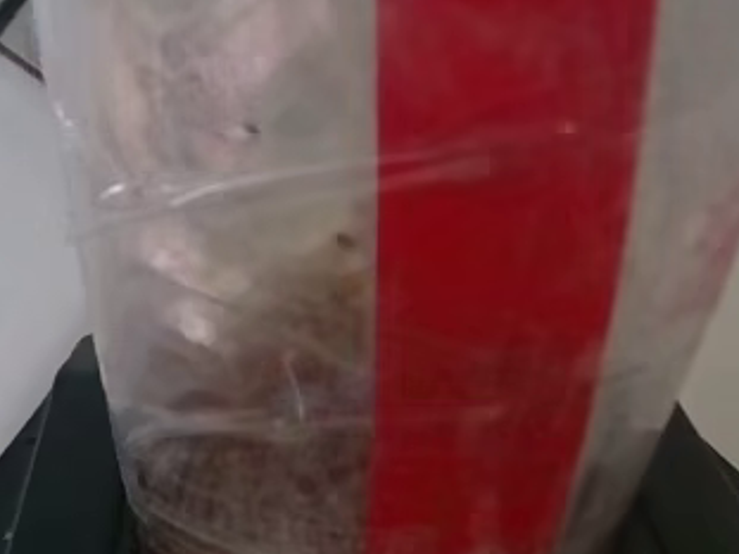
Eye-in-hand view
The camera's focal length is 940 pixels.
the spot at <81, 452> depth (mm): 65
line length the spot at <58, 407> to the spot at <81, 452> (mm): 6
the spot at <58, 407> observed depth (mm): 69
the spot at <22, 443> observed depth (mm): 67
